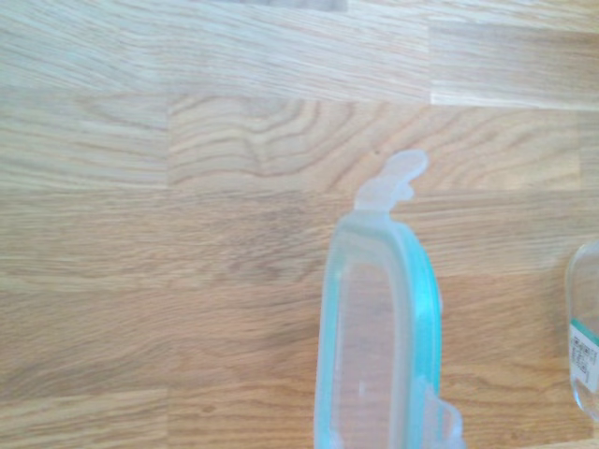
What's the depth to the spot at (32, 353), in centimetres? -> 27 cm
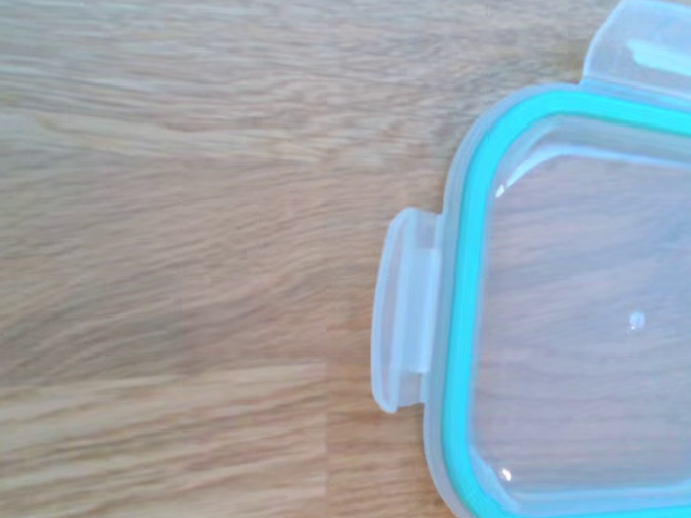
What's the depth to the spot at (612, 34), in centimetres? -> 21 cm
